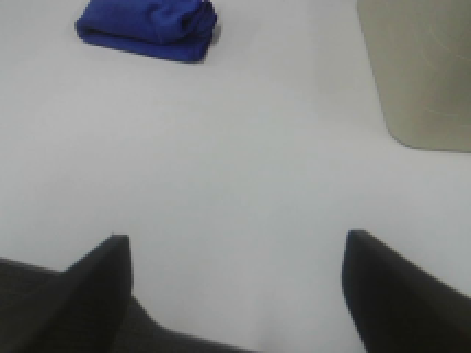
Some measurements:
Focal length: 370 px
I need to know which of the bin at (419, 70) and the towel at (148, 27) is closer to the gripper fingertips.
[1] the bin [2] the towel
[1]
